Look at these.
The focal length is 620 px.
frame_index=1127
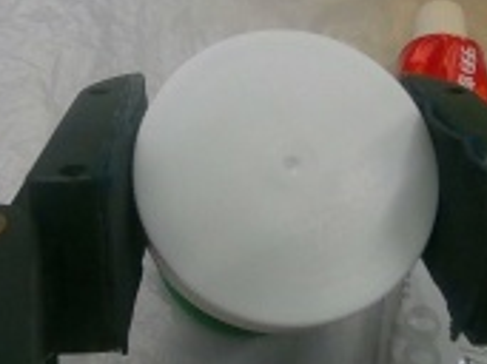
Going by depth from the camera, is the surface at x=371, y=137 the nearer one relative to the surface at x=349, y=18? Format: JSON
{"result": true}
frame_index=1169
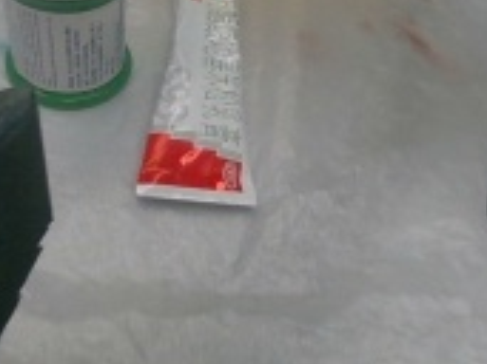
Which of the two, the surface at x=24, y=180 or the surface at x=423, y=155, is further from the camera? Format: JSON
{"result": "surface at x=423, y=155"}
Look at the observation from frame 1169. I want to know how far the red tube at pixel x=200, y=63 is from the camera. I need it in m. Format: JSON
{"result_m": 0.193}
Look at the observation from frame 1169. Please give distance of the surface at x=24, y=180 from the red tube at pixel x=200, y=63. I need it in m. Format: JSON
{"result_m": 0.106}
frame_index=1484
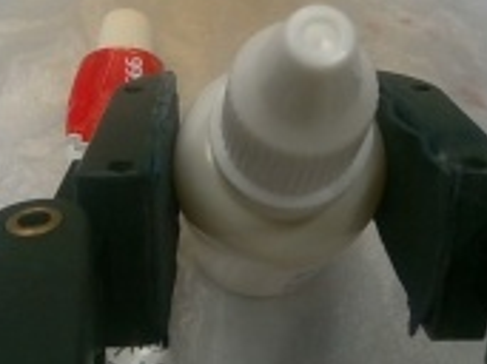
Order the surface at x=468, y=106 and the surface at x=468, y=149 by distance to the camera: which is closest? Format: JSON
{"result": "surface at x=468, y=149"}
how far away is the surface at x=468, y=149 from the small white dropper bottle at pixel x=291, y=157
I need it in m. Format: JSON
{"result_m": 0.024}
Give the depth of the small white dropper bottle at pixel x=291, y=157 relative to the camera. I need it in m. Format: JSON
{"result_m": 0.085}
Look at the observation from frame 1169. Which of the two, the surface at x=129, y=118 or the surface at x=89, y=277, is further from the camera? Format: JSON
{"result": "surface at x=129, y=118"}
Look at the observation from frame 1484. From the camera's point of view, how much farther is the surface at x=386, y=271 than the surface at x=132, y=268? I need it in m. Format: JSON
{"result_m": 0.049}
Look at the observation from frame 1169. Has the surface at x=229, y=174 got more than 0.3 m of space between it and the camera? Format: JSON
{"result": false}
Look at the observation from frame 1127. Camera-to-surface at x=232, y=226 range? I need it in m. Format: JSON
{"result_m": 0.075}
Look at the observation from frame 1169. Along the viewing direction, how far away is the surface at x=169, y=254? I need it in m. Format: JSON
{"result_m": 0.165}
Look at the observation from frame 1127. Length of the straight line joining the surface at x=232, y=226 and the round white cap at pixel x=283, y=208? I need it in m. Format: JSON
{"result_m": 0.006}
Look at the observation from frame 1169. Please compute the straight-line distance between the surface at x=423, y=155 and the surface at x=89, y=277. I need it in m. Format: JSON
{"result_m": 0.113}
